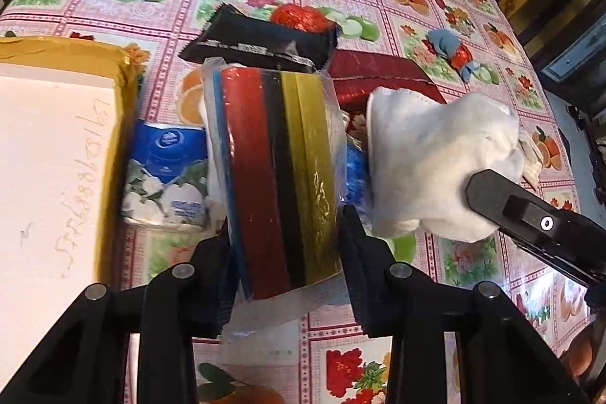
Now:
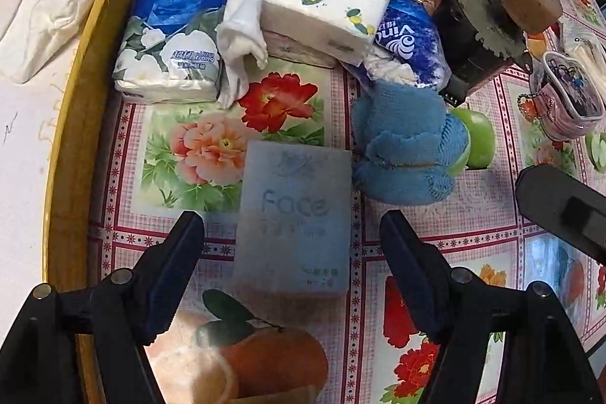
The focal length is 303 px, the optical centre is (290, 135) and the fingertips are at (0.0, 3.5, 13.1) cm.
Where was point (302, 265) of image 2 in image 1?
[268, 348]
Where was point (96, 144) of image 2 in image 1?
[110, 261]
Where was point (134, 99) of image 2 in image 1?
[138, 227]
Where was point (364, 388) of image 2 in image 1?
out of view
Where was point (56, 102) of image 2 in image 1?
[69, 220]
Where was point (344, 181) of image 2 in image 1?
[296, 292]
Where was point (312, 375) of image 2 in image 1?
out of view
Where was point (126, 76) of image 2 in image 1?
[134, 215]
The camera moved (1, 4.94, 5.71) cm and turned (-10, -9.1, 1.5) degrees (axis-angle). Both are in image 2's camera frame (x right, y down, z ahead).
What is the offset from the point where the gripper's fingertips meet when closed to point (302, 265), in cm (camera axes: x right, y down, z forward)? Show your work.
In image 1: (268, 348)
Lens distortion: too large to triangulate
Estimated depth ~ 11.4 cm
Right of the camera ~ 0.5 cm
Down from the camera ~ 5.2 cm
Offset = (right, down, depth) - fingertips = (0.5, 5.2, 11.4) - (0.0, 3.5, 13.1) = (0.5, 1.7, -1.7) cm
Would closing now pinch that exact spot? maybe
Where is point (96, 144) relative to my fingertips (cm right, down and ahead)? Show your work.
In image 1: (110, 261)
Lens distortion: too large to triangulate
Estimated depth ~ 12.8 cm
Right of the camera ~ -9.7 cm
Down from the camera ~ 0.4 cm
Offset = (right, down, depth) - fingertips = (-9.7, 0.4, 12.8) - (0.0, 3.5, 13.1) = (-9.7, -3.1, -0.3) cm
Would closing now pinch that exact spot? no
